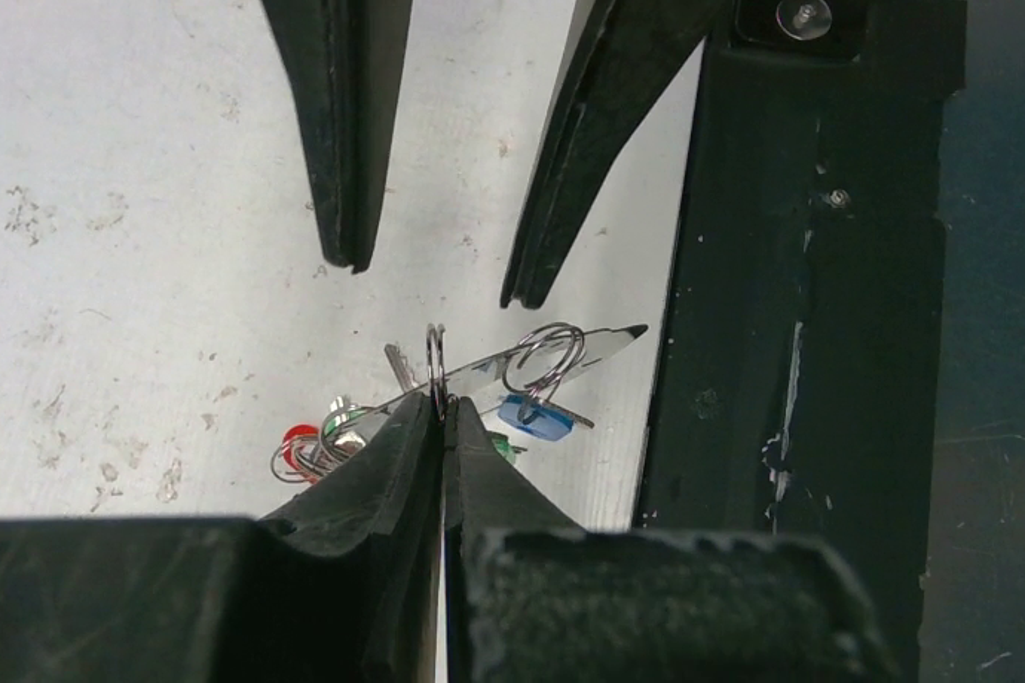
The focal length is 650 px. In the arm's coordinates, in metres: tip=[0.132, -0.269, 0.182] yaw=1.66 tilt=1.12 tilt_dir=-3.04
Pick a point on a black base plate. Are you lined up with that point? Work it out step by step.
Black base plate: at (804, 342)
Going straight down, the gripper lands at: (464, 449)
Offset right in the picture ≈ 0.171 m
Offset up in the picture ≈ 0.055 m
Picture right, in the arm's axes = (cos(yaw), sin(yaw)) = (cos(1.66), sin(1.66)) = (-0.089, 0.996)
Picture up, in the arm's axes = (-sin(yaw), cos(yaw)) = (-0.996, -0.089)
Move = offset right · picture right + offset up · picture up = 0.171 · (-0.089, 0.996) + 0.055 · (-0.996, -0.089) = (-0.070, 0.165) m
Target = tip + move = (0.132, -0.269) + (-0.070, 0.165) = (0.062, -0.104) m
Distance to move = √((-0.070)² + 0.165²) = 0.179 m
Lined up (within 0.02 m)? 0.179 ≥ 0.02, so no
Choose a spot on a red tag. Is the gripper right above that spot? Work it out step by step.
Red tag: at (302, 431)
Going straight down, the gripper lands at: (464, 449)
Offset right in the picture ≈ -0.082 m
Offset up in the picture ≈ 0.008 m
Picture right, in the arm's axes = (cos(yaw), sin(yaw)) = (cos(1.66), sin(1.66)) = (-0.089, 0.996)
Picture up, in the arm's axes = (-sin(yaw), cos(yaw)) = (-0.996, -0.089)
Move = offset right · picture right + offset up · picture up = -0.082 · (-0.089, 0.996) + 0.008 · (-0.996, -0.089) = (-0.001, -0.082) m
Target = tip + move = (0.132, -0.269) + (-0.001, -0.082) = (0.131, -0.351) m
Distance to move = √((-0.001)² + (-0.082)²) = 0.082 m
Lined up (within 0.02 m)? 0.082 ≥ 0.02, so no
